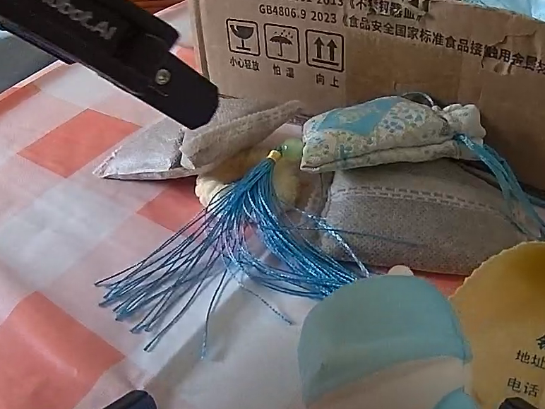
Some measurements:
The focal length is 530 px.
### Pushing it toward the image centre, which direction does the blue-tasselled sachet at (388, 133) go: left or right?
left

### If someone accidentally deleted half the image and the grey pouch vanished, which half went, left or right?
right

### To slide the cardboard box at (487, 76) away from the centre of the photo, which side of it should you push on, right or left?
left

